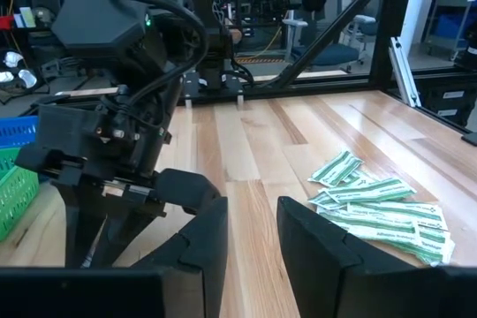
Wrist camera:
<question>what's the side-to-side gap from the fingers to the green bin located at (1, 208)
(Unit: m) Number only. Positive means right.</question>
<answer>-0.226</answer>
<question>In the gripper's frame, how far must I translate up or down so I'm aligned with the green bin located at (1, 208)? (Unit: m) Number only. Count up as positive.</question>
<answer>-0.079</answer>
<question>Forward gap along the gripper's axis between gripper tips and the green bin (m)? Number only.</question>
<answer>0.140</answer>
